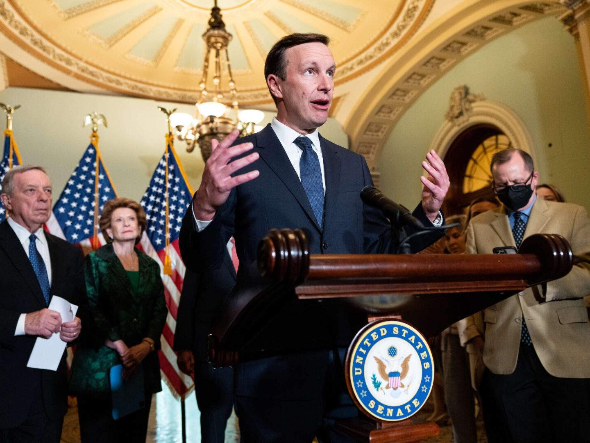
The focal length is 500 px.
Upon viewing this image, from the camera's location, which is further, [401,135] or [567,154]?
[401,135]

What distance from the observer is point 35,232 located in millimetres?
2068

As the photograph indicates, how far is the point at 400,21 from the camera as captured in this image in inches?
237

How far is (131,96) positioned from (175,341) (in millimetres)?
5167

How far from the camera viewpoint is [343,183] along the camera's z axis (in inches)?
47.6

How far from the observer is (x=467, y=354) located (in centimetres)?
302

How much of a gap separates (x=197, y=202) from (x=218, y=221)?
0.08 meters

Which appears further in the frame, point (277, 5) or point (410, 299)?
point (277, 5)

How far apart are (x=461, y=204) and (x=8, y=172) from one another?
5891mm

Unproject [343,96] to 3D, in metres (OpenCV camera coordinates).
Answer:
(0.73, -1.85, 7.44)

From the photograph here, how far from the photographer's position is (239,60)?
7.16 meters

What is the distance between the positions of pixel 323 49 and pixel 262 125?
231 inches

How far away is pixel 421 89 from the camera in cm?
714

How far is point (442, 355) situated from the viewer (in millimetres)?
3085

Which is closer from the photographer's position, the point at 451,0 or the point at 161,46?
the point at 451,0

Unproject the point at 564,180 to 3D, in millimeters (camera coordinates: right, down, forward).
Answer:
(2665, -407, 5006)

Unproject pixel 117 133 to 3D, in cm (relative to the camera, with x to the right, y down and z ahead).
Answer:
(-243, -120, 680)

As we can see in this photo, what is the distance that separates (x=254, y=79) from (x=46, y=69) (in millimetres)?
2824

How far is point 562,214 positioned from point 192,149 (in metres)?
3.89

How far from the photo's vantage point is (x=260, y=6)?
20.4ft

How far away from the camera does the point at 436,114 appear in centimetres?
701

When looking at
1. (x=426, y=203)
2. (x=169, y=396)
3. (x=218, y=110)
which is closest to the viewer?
(x=426, y=203)

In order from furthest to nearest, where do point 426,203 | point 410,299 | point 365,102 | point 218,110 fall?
point 365,102, point 218,110, point 426,203, point 410,299
